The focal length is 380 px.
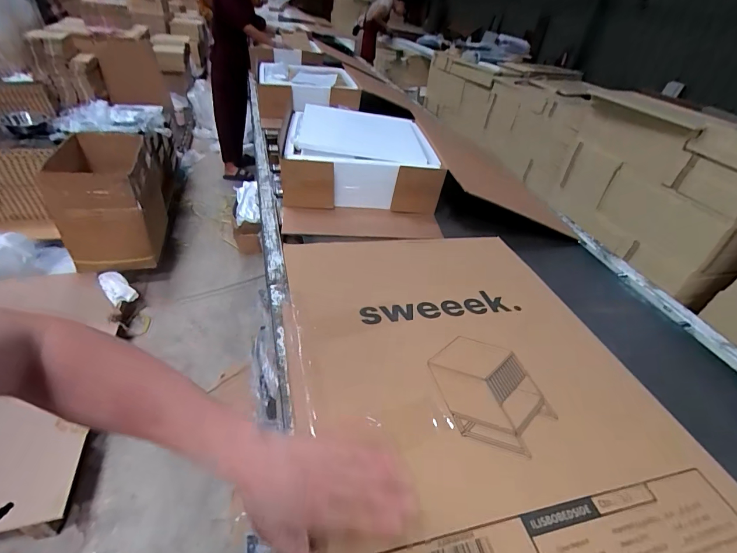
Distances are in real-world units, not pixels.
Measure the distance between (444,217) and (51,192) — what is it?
158.9 cm

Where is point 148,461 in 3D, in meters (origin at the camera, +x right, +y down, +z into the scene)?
(-0.792, 0.668, 1.366)

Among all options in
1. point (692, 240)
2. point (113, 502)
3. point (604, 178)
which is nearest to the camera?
point (113, 502)

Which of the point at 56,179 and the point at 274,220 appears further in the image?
the point at 56,179

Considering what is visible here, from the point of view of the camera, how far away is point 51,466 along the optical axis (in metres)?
1.116

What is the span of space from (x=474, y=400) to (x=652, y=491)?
0.205 metres

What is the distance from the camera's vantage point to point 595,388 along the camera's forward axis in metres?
0.528

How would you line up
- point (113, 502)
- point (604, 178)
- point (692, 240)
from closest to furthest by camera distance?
point (113, 502) < point (692, 240) < point (604, 178)

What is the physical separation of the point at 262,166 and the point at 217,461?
1.189m

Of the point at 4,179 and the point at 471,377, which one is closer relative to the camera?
the point at 471,377

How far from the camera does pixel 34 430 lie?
1.150 meters

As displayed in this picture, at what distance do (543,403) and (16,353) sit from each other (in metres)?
0.555

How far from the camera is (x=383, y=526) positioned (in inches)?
13.85

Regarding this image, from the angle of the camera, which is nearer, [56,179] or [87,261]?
[56,179]

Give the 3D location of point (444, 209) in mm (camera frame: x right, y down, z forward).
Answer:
(240, -211, 1195)

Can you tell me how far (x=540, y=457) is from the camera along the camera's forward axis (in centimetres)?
43.6

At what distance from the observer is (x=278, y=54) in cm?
220.4

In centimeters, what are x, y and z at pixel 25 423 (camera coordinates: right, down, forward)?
(-104.1, 44.7, 115.1)

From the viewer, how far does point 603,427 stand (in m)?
0.477

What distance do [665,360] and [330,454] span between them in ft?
2.581

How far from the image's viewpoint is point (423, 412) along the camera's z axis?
0.455 m

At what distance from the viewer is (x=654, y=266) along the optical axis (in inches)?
75.01

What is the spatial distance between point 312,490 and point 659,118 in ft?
7.301
